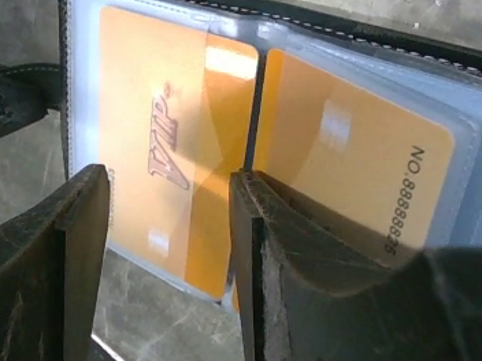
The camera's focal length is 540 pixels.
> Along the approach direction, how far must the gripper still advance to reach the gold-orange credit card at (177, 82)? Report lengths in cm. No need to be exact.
2
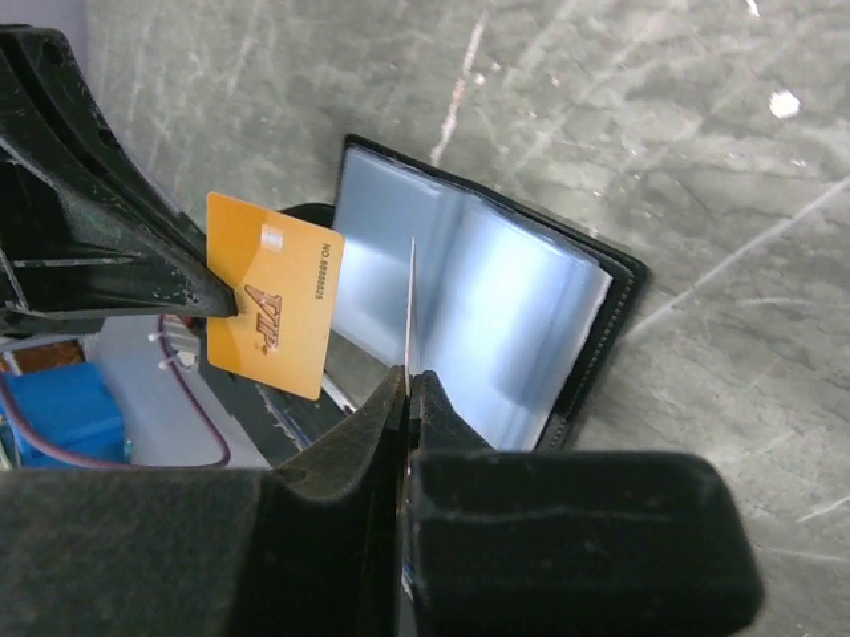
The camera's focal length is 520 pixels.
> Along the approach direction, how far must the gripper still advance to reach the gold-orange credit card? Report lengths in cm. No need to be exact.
6
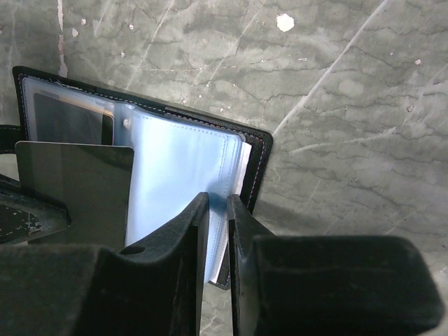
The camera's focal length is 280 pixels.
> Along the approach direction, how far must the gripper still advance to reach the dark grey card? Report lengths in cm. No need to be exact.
1
